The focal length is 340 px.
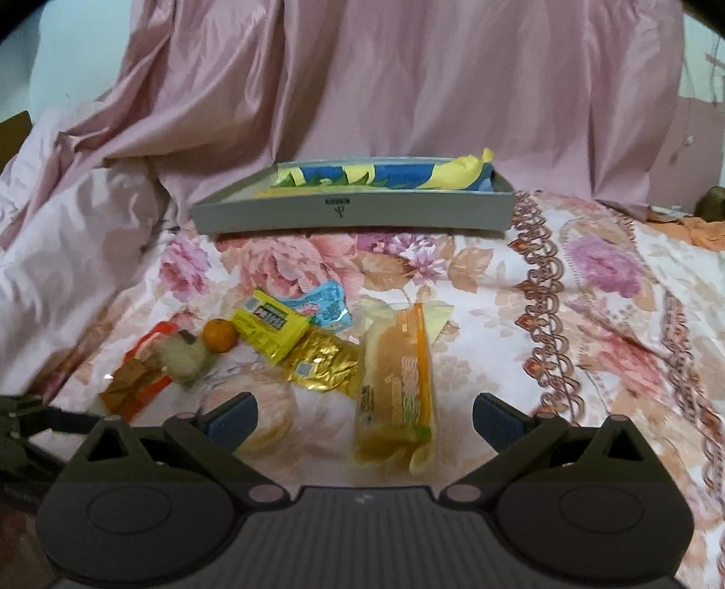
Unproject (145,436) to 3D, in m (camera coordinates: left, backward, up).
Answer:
(0.059, -0.070, -0.032)

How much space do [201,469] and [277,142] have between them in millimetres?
551

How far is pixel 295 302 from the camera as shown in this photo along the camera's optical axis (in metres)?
0.345

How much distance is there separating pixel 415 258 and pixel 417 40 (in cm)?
41.4

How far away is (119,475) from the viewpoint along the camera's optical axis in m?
0.050

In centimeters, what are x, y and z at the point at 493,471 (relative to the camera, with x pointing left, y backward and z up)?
(-2.7, -6.2, -3.3)

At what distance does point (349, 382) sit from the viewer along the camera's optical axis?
0.911 ft

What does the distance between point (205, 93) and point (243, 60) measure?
87 mm

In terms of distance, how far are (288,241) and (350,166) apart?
24.3cm

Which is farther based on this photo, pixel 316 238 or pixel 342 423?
pixel 316 238

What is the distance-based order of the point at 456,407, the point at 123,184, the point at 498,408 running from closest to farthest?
the point at 498,408 → the point at 456,407 → the point at 123,184

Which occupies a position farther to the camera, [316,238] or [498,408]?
[316,238]

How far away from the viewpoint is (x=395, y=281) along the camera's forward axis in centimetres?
33.0

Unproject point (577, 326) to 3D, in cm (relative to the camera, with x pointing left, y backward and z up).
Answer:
(-21.0, -28.4, -1.1)

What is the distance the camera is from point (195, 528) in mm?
42

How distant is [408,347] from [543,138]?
0.542m

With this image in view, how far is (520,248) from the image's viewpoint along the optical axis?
298 millimetres

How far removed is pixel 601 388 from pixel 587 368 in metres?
0.025

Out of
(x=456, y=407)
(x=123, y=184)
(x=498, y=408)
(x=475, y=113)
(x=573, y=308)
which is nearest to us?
(x=498, y=408)

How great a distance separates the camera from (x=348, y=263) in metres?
0.335

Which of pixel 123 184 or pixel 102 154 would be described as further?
pixel 123 184

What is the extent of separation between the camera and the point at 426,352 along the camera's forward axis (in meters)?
0.228

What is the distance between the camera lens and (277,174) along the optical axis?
0.531 m
